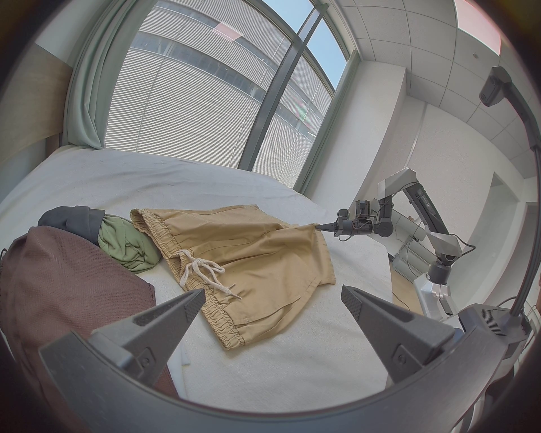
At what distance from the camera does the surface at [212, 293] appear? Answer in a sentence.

The z-distance from the camera to the surface at [212, 293] is 21.1 centimeters.

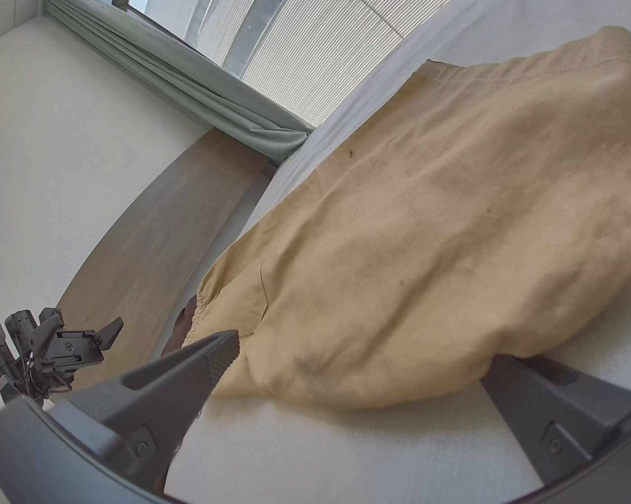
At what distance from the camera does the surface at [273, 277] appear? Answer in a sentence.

The z-distance from the camera to the surface at [273, 277] is 22.2 centimeters.

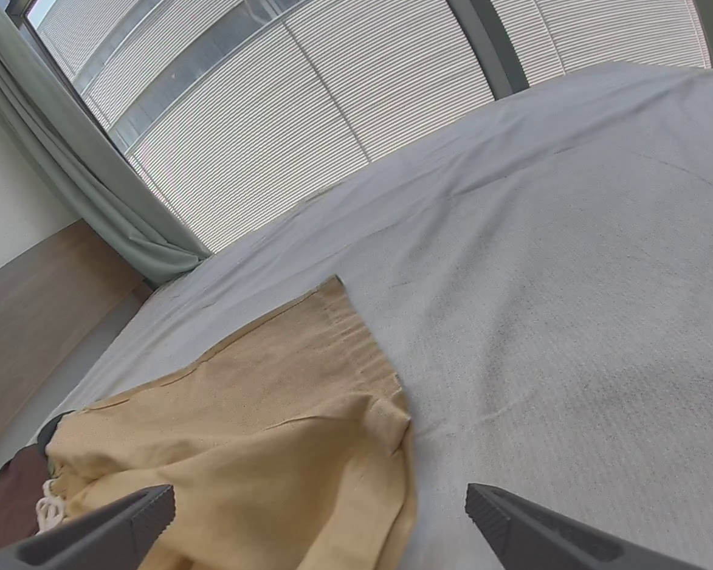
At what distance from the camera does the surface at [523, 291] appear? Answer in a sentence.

The z-distance from the camera to the surface at [523, 291] is 19.6 centimeters.

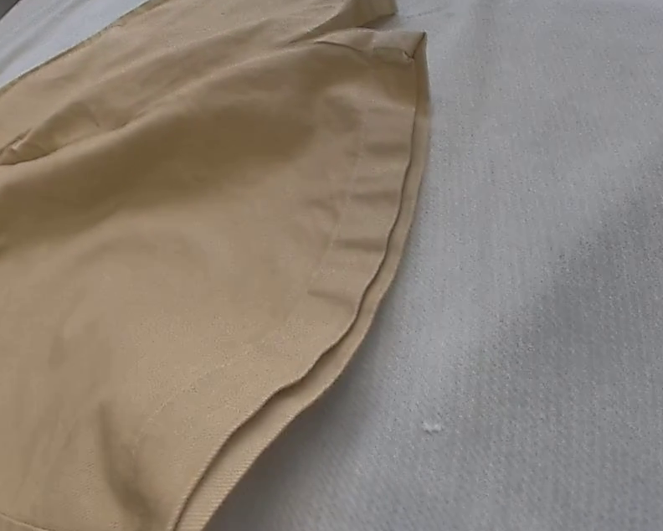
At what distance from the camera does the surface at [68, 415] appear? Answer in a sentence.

The z-distance from the camera to the surface at [68, 415] is 12.3 centimeters.

